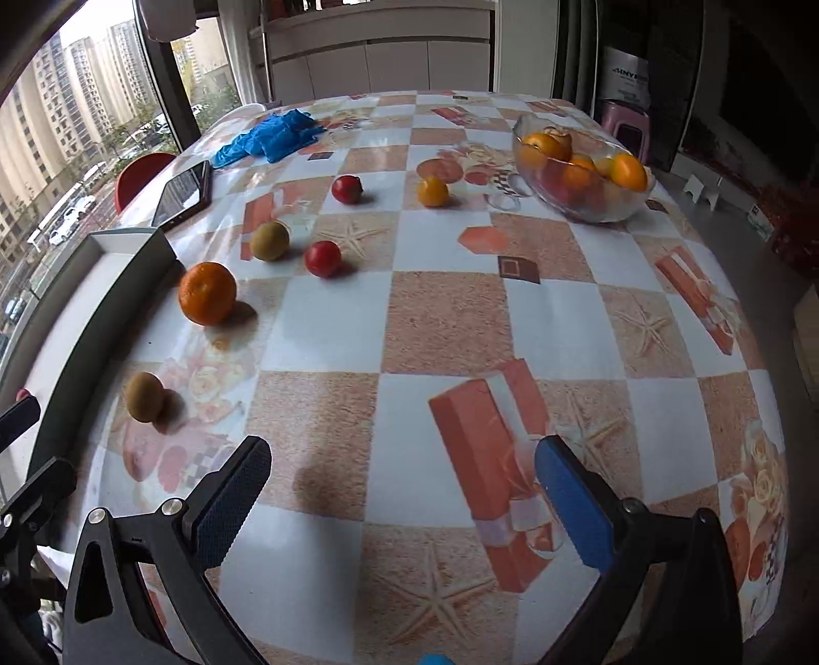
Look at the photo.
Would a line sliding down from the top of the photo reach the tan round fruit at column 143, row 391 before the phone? No.
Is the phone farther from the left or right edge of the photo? Right.
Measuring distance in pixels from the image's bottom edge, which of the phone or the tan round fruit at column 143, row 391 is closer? The tan round fruit.
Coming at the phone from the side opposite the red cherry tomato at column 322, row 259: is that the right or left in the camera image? Left.
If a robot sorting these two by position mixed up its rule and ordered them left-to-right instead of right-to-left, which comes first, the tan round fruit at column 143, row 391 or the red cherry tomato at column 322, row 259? The tan round fruit.
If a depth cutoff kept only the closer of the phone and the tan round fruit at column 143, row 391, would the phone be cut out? Yes.
